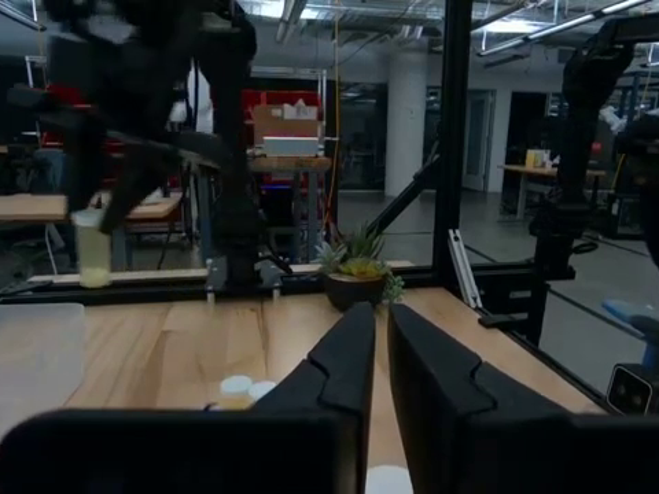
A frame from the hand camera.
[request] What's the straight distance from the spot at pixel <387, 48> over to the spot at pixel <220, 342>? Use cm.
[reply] Approximately 522.7 cm
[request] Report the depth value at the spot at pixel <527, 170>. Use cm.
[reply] Approximately 470.4 cm
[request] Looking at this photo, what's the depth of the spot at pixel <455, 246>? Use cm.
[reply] Approximately 79.8 cm
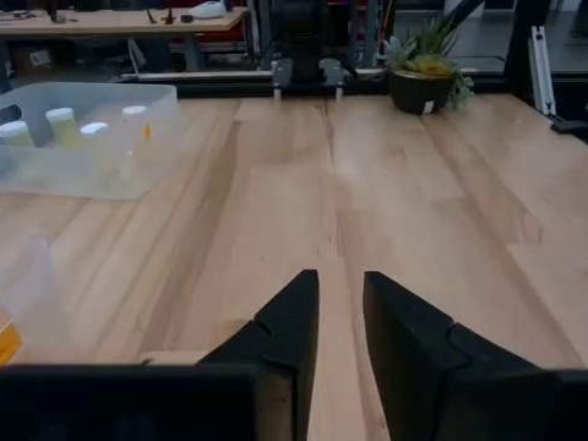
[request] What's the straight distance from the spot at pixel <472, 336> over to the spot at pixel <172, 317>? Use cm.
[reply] Approximately 24.5 cm
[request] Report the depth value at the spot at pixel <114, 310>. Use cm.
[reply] Approximately 28.6 cm
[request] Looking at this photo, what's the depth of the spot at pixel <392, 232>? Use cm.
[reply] Approximately 35.6 cm
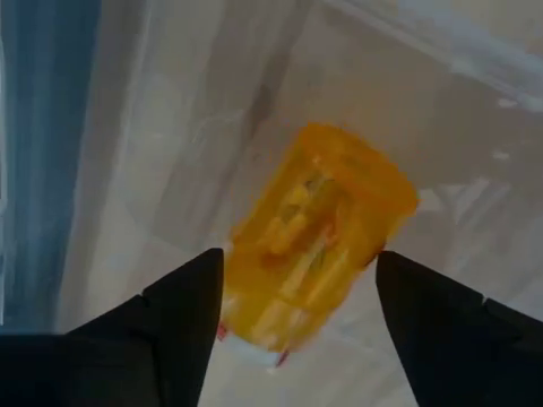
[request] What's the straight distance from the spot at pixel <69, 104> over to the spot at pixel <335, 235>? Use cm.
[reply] Approximately 11.1 cm
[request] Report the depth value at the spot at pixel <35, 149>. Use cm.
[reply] Approximately 15.1 cm
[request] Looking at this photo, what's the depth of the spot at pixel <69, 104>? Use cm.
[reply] Approximately 13.8 cm
